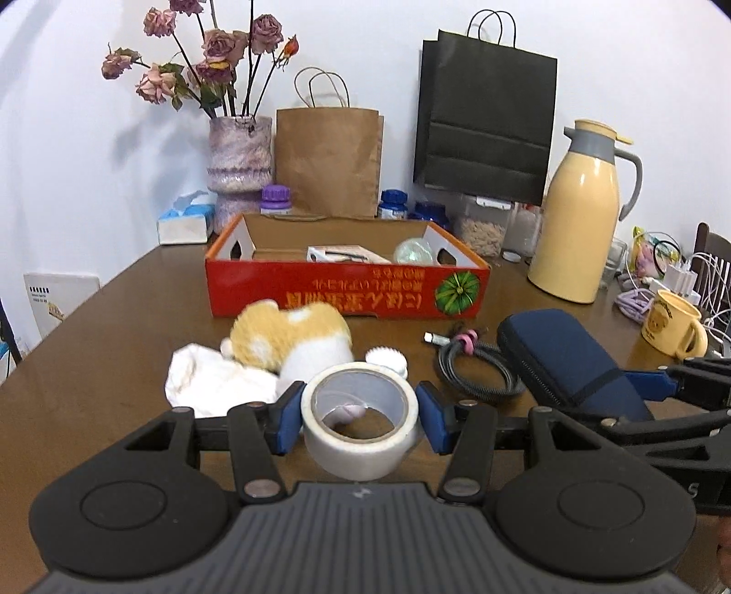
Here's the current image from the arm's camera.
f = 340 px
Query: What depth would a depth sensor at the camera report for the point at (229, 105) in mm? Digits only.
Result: 519
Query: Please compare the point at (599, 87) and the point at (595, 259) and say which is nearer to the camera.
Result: point at (595, 259)
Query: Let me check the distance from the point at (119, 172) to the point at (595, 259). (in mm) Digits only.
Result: 1052
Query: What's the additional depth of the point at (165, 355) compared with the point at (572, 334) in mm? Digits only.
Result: 116
